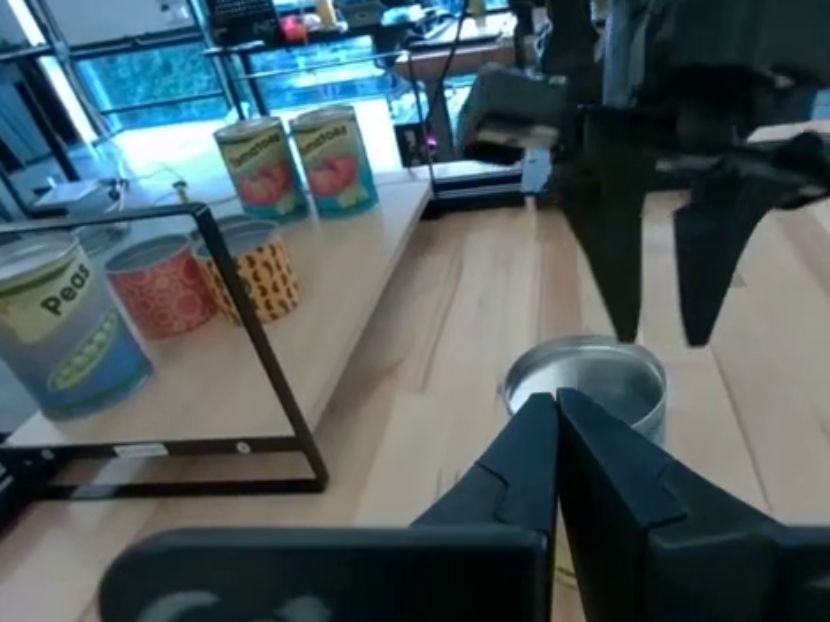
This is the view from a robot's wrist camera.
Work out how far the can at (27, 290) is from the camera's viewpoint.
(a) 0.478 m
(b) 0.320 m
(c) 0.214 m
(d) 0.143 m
(b)
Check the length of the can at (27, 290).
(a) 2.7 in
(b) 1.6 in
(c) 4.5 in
(c)
